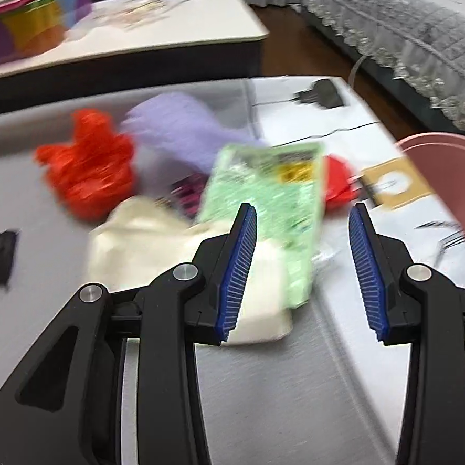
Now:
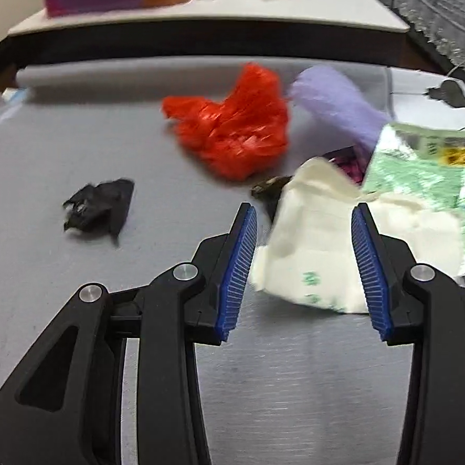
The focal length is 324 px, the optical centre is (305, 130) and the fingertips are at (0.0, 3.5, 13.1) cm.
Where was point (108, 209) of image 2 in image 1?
out of view
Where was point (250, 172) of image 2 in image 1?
[104, 212]
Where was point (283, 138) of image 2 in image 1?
[126, 176]
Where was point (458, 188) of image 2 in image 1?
[294, 208]
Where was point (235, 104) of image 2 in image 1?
[77, 150]
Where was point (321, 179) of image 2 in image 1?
[144, 216]
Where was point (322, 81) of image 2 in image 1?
[156, 113]
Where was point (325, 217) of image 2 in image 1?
[149, 254]
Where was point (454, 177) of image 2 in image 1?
[291, 196]
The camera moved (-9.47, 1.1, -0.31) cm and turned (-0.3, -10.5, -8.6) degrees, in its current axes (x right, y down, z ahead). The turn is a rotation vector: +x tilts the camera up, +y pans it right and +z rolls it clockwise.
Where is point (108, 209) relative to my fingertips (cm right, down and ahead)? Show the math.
Match in image 1: out of view, so can't triangulate
Depth by eye ≈ 20.9 cm
Right of the camera ≈ -15.0 cm
Down from the camera ≈ 6.0 cm
Offset = (right, down, depth) − fingertips = (-15.0, 6.0, 20.9) − (0.0, 3.5, 13.1) = (-15.0, 2.5, 7.8) cm
Would closing now pinch that exact spot? no
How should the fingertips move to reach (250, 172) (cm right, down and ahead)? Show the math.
Match in image 1: (104, 212)
Lens distortion: too large to triangulate
Depth by eye ≈ 28.0 cm
Right of the camera ≈ -4.9 cm
Down from the camera ≈ 3.7 cm
Offset = (right, down, depth) − fingertips = (-4.9, 3.7, 28.0) − (0.0, 3.5, 13.1) = (-4.9, 0.2, 14.9) cm
Would closing now pinch that exact spot? no
